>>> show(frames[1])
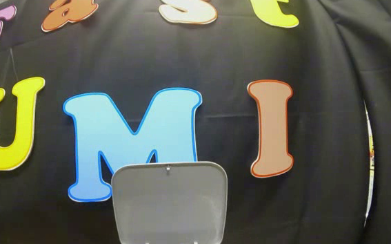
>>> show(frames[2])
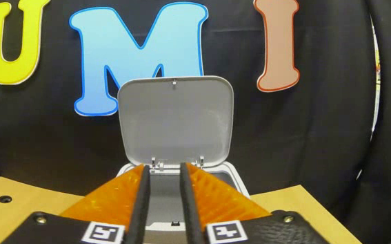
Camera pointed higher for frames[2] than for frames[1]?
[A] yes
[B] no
[B] no
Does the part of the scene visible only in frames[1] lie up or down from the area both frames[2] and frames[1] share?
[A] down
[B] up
[B] up
